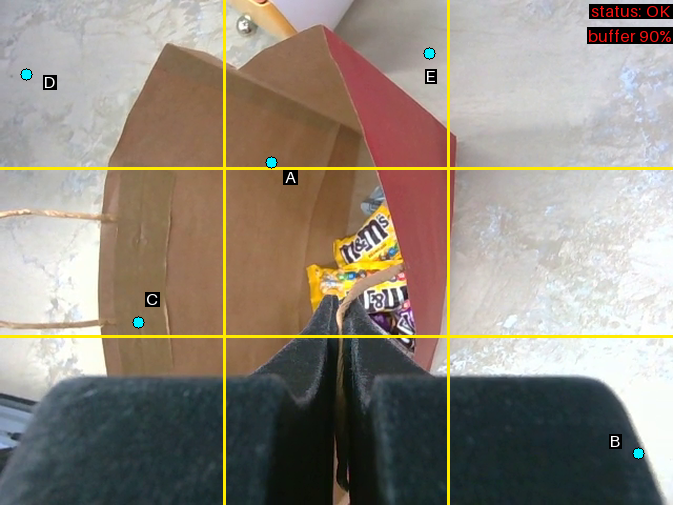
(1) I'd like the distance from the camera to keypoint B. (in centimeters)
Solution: 3.1
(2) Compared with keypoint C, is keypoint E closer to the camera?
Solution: no
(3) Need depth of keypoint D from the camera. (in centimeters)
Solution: 67.4
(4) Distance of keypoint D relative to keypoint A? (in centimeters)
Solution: 59.9
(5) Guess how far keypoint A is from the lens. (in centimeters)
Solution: 36.0
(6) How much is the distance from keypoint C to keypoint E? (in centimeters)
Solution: 39.4
